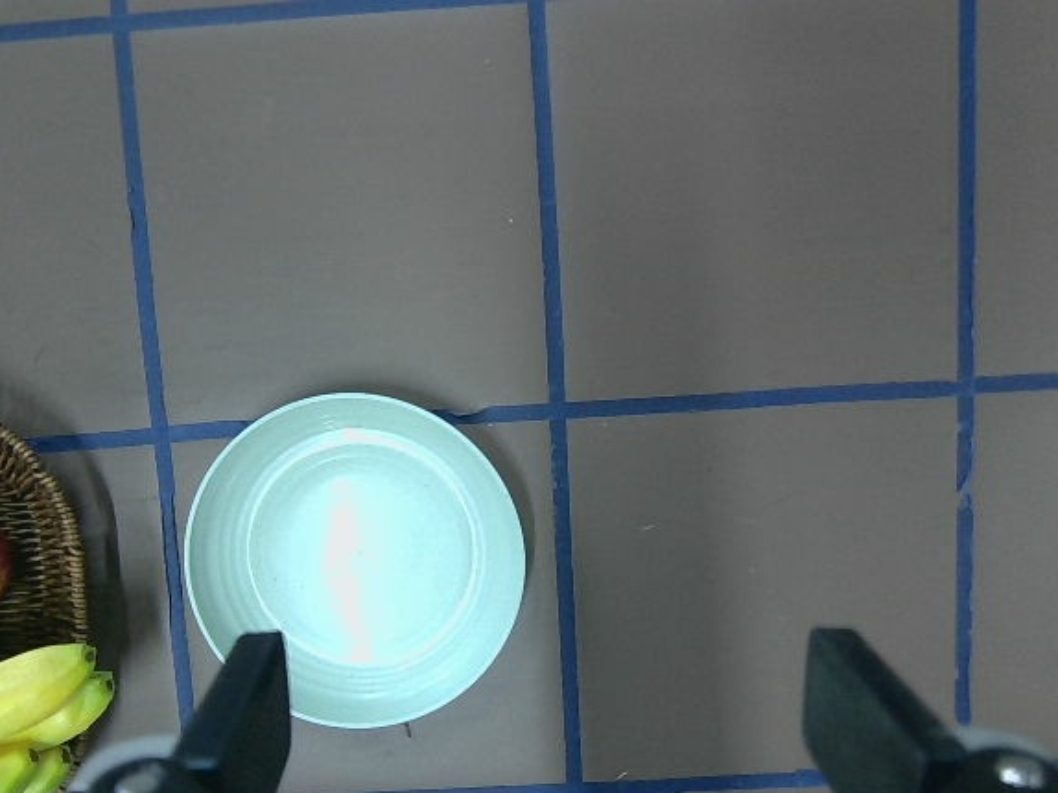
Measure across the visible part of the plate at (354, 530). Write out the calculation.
Physical size: about 19.8 cm
Edge pixels: (219, 457), (493, 658)
Size in the image = sqrt((493 - 219)^2 + (658 - 457)^2) = 340 px
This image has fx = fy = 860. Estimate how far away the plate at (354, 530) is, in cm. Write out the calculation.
Depth = focal length * physical size / size in the image = 860 * 19.8 / 340 = 50.1 cm
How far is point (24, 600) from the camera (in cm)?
51.8
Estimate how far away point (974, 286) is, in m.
0.499
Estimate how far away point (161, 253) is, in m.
0.507
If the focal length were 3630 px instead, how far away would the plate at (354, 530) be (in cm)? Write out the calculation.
Depth = focal length * physical size / size in the image = 3630 * 19.8 / 340 = 211.4 cm
